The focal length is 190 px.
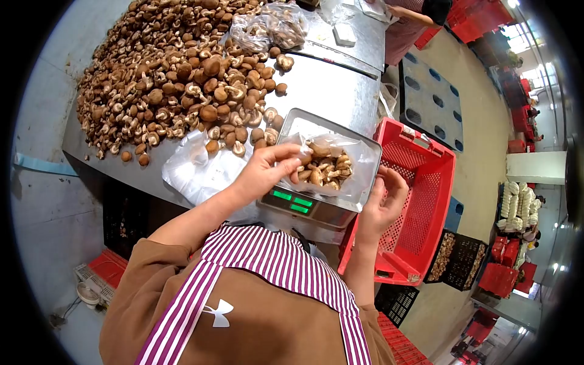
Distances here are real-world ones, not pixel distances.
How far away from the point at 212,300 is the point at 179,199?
505 mm

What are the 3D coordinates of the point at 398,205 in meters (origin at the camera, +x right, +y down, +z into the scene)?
(0.172, 0.040, 0.279)

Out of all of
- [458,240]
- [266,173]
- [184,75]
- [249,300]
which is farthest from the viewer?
[458,240]

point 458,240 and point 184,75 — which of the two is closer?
point 184,75

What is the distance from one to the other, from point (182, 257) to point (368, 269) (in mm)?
348

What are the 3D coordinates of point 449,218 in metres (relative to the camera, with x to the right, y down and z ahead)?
(1.936, 0.463, 1.746)

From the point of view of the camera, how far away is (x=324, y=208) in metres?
0.605

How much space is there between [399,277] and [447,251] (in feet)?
4.621

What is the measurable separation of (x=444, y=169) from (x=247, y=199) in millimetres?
872

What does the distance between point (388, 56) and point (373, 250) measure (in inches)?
60.91

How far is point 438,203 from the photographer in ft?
2.219

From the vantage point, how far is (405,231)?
0.873 metres

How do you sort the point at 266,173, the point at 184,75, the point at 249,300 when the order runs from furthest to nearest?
the point at 184,75 > the point at 266,173 > the point at 249,300

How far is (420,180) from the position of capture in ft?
2.820

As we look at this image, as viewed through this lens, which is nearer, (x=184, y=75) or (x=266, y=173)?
(x=266, y=173)

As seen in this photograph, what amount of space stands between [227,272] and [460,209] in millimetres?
2831

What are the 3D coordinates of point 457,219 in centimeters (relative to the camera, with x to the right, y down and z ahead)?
(218.8, 50.8, 177.8)

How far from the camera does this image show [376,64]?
69.1cm

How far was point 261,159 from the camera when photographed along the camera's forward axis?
292 millimetres

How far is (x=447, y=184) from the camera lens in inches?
25.24

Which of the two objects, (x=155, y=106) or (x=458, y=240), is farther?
(x=458, y=240)

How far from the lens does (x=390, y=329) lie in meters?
1.039

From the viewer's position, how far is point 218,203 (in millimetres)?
293
